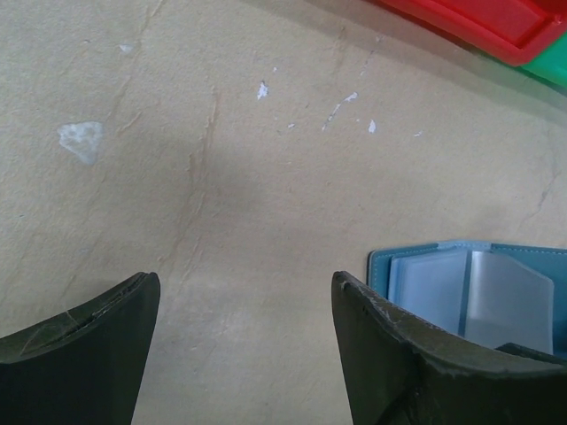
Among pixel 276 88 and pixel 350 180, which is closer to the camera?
pixel 276 88

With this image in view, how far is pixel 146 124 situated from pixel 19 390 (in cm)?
12.3

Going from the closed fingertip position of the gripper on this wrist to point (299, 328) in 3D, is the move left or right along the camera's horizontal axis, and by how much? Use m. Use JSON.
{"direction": "right", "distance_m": 0.024}

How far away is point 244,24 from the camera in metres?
0.18

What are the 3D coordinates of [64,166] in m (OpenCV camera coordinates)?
(-0.088, -0.019, 0.148)

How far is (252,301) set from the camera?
198 millimetres

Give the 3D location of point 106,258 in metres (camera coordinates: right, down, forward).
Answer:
(-0.077, 0.020, 0.161)

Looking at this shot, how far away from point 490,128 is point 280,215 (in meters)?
0.17

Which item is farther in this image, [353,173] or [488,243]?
[488,243]

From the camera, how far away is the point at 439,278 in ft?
0.85

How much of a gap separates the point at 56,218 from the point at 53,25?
0.245ft

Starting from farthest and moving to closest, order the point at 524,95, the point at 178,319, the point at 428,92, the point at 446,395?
the point at 524,95 → the point at 428,92 → the point at 178,319 → the point at 446,395

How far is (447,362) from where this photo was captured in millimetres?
65

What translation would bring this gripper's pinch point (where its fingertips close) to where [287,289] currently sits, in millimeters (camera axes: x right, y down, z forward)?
(17, 16, 61)

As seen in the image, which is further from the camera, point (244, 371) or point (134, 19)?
point (244, 371)

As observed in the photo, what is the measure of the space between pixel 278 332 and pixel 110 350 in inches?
4.84

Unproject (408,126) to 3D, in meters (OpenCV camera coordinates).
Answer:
(0.076, -0.052, 0.235)

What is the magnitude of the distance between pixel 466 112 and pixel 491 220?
0.08 metres

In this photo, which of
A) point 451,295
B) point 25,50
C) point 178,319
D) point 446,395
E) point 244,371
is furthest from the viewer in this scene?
point 451,295

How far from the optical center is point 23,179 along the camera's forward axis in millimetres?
142

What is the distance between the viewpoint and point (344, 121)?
211 millimetres

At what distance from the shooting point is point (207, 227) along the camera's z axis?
18.1 centimetres

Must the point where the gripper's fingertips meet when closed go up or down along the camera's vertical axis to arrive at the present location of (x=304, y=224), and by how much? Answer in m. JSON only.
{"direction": "up", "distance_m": 0.020}

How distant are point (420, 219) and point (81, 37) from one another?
0.21 m

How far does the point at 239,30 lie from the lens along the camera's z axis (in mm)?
176

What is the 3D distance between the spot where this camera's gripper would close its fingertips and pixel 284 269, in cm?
6.0

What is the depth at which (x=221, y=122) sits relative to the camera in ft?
0.58
